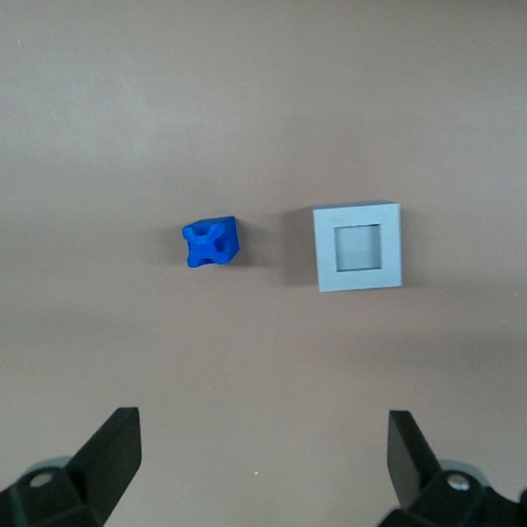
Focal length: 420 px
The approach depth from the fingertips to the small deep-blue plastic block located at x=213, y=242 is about 30.0 centimetres.
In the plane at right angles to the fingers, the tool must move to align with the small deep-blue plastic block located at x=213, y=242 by 8.1 centimetres left and 3.9 centimetres up.
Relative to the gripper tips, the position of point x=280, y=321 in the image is higher.
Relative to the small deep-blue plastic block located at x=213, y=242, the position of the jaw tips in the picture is lower.
